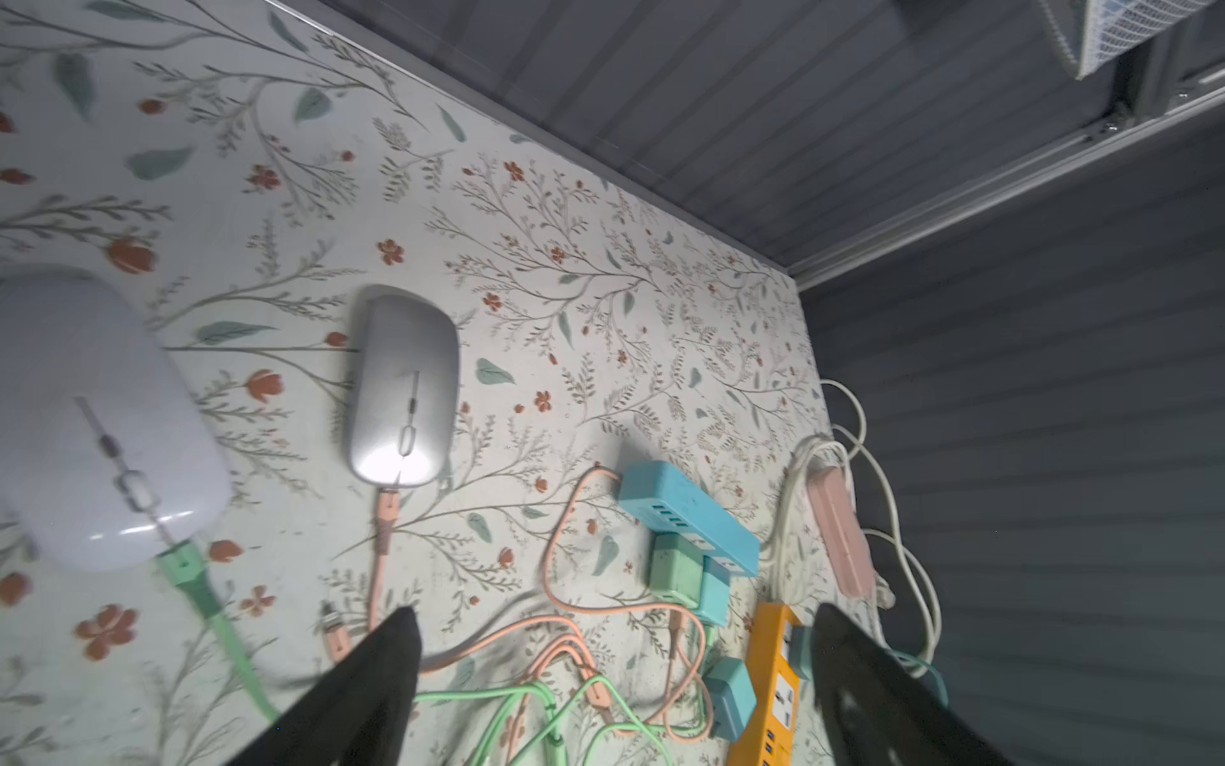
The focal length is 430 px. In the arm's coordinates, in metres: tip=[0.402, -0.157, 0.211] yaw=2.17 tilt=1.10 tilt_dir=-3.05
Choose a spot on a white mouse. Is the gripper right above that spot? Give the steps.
White mouse: pixel (112, 458)
Spot straight below the gripper: (359, 604)
Error right in the image ≈ -0.103 m
Error up in the image ≈ 0.050 m
Image right, in the arm's axes = (cos(yaw), sin(yaw)) = (cos(2.17), sin(2.17)) = (-0.564, 0.826)
Image up, in the arm's axes = (-sin(yaw), cos(yaw)) = (-0.826, -0.564)
Move = error right * image right + error up * image up = -0.103 * (-0.564, 0.826) + 0.050 * (-0.826, -0.564) = (0.017, -0.113) m
Target = tip + move = (0.402, -0.157) + (0.017, -0.113) = (0.419, -0.270) m
Distance to move = sqrt(0.017^2 + (-0.113)^2) = 0.114 m
Lined up (within 0.02 m)? 0.114 >= 0.02, so no
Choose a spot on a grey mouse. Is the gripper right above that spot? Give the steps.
Grey mouse: pixel (402, 424)
Spot straight below the gripper: (359, 604)
Error right in the image ≈ -0.004 m
Error up in the image ≈ 0.085 m
Image right, in the arm's axes = (cos(yaw), sin(yaw)) = (cos(2.17), sin(2.17)) = (-0.564, 0.826)
Image up, in the arm's axes = (-sin(yaw), cos(yaw)) = (-0.826, -0.564)
Move = error right * image right + error up * image up = -0.004 * (-0.564, 0.826) + 0.085 * (-0.826, -0.564) = (-0.068, -0.051) m
Target = tip + move = (0.402, -0.157) + (-0.068, -0.051) = (0.334, -0.208) m
Distance to move = sqrt((-0.068)^2 + (-0.051)^2) = 0.085 m
Lined up (within 0.02 m)? 0.085 >= 0.02, so no
